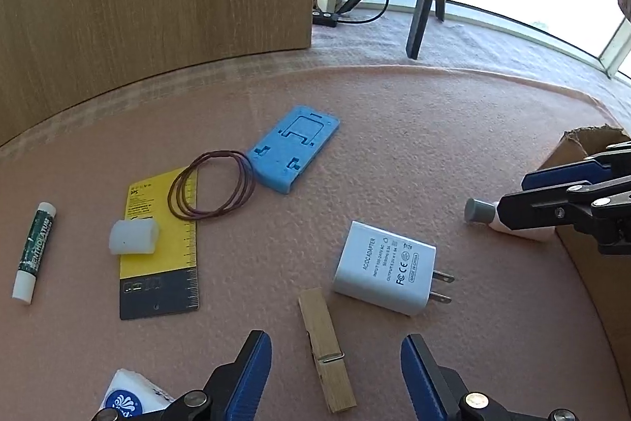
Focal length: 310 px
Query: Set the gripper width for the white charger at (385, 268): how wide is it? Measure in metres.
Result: 0.047 m
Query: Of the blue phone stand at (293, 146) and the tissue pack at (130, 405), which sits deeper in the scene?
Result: The blue phone stand
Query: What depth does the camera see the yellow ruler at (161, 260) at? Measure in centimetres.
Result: 15.6 cm
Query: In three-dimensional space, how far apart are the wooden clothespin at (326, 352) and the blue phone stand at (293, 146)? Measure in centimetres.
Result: 13.2 cm
